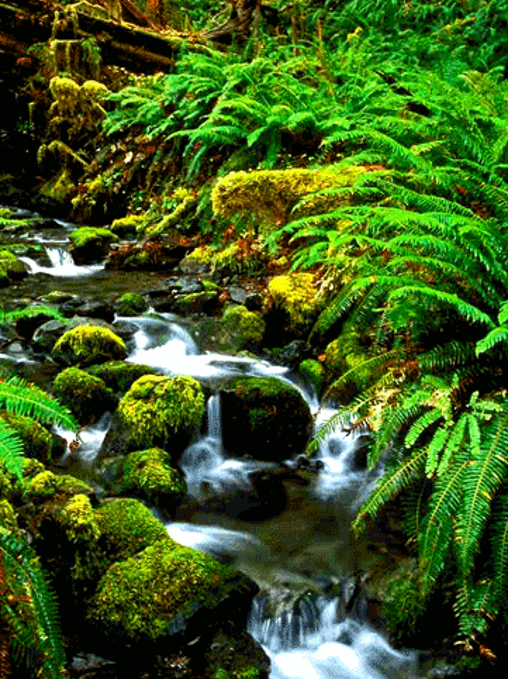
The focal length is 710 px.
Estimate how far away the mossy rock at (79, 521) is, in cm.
359.2
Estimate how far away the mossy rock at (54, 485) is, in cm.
390.4
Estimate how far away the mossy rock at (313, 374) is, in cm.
521.5
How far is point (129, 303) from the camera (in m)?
6.562
